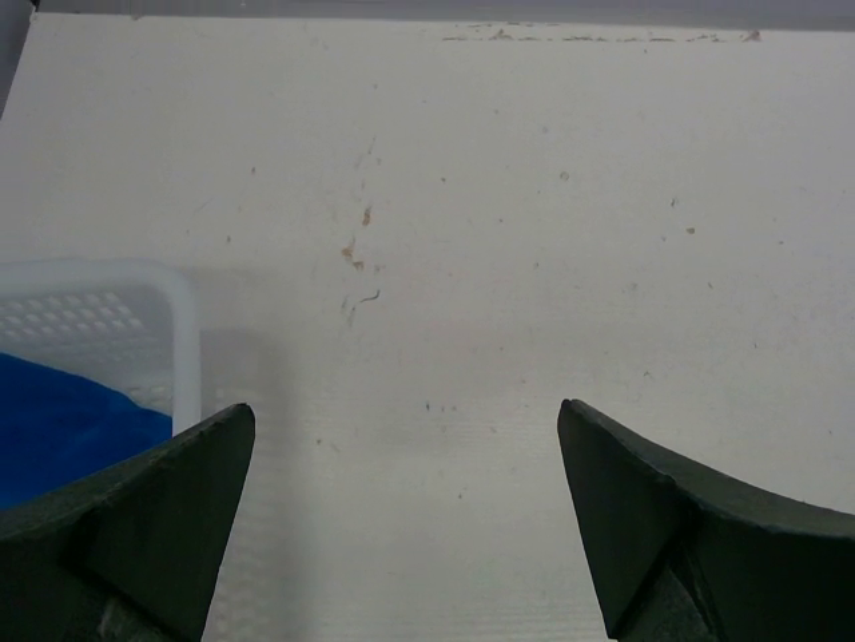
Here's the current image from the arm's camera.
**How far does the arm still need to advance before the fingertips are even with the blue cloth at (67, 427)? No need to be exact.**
Around 7 cm forward.

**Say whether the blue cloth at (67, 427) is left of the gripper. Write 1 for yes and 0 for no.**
1

